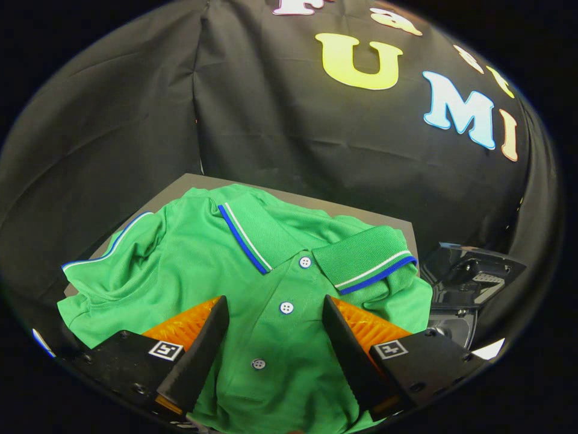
**Question:** The surface at <307, 195> to the green polo shirt at <250, 283>, how far?
**Answer:** 762 mm

**Question:** Along the viewing direction, how far away is the grey table at <195, 181>?
**Answer:** 324 mm

**Question:** From where the camera is, is the surface at <435, 160> the more distant one compared to the green polo shirt at <250, 283>? Yes or no?
**Answer:** Yes

**Question:** Now determine: the surface at <355, 196> or the surface at <217, 215>, which is farther from the camera?
**Answer:** The surface at <355, 196>

